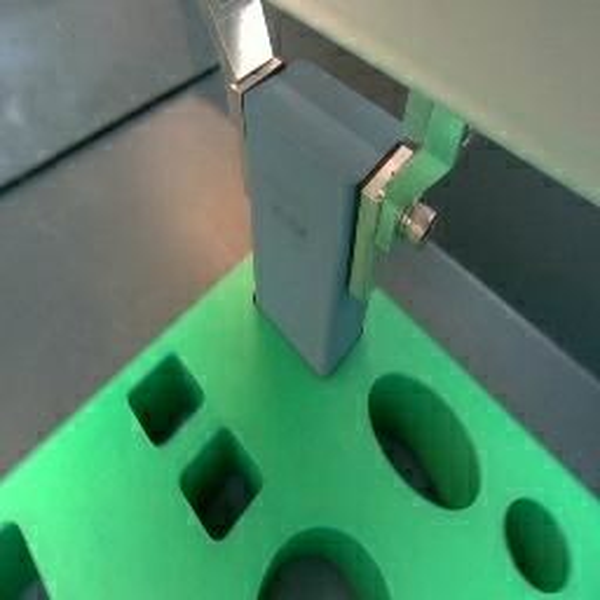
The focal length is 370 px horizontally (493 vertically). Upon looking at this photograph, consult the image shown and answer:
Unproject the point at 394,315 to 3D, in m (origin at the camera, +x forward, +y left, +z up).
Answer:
(0.194, -0.054, -0.006)

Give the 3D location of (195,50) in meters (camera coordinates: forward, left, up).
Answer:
(0.362, 0.097, 0.187)

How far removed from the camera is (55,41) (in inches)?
11.57

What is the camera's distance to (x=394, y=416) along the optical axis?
0.670ft

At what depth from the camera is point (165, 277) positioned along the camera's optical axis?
25.4cm

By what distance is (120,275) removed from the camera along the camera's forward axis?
0.826 ft

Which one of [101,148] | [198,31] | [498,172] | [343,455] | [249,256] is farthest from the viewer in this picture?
[198,31]

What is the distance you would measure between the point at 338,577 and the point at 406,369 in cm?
8.4

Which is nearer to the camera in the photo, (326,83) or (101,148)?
(326,83)

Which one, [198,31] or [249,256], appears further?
[198,31]

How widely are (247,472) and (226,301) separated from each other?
0.064 m

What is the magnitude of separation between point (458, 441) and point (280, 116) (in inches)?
5.52

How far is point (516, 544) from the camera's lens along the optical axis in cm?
17.4

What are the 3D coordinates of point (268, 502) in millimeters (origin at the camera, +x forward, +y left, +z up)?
(148, 10, -62)

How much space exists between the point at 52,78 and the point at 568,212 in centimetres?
38.4

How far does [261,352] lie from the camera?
0.585 ft

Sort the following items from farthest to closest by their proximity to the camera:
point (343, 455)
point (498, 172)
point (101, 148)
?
point (101, 148), point (498, 172), point (343, 455)

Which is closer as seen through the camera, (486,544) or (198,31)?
(486,544)

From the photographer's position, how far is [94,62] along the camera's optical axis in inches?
12.24

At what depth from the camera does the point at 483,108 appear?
0.067 metres

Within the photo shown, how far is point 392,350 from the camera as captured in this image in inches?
7.27

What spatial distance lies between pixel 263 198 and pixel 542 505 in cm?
15.4

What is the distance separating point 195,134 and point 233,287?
7.03 inches
